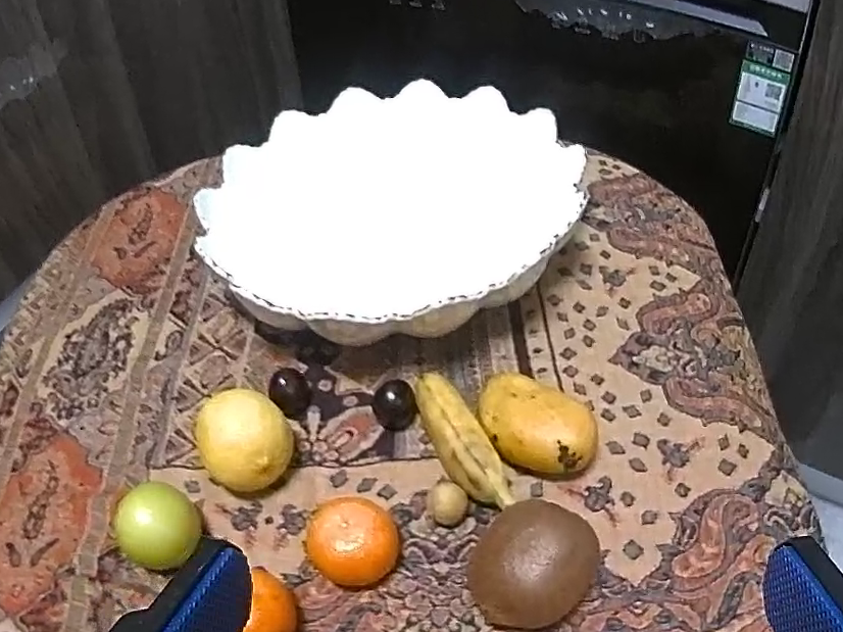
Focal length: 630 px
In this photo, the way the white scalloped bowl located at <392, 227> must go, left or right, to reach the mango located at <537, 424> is right.
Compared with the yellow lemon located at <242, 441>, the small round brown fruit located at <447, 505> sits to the right in the photo.
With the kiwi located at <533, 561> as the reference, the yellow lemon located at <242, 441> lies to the left in the picture.
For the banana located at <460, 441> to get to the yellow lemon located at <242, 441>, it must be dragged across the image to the left.
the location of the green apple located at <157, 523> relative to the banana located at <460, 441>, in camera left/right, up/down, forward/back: 0.158 m left, 0.041 m down and 0.051 m back
